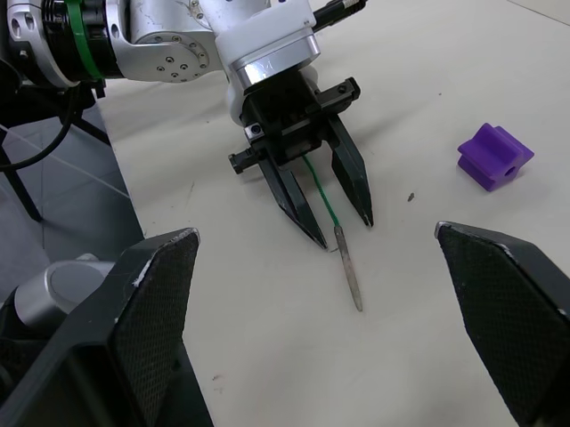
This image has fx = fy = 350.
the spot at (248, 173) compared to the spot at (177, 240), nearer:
the spot at (177, 240)
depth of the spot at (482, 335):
8.2 cm
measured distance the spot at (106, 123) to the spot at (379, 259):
28.3 cm
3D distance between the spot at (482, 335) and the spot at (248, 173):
20.3 cm
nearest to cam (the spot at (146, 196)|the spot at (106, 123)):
the spot at (146, 196)
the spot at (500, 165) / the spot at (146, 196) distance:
24.5 cm
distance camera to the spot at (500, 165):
21.0 cm
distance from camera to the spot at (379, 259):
20.4 cm
